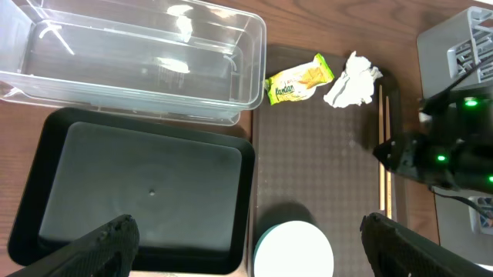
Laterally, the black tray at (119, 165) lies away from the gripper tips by 18.0 cm to the left.
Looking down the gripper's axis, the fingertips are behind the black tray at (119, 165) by 22.4 cm.
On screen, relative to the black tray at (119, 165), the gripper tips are lower.
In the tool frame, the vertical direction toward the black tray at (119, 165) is down.
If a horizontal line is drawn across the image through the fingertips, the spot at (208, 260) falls below it.
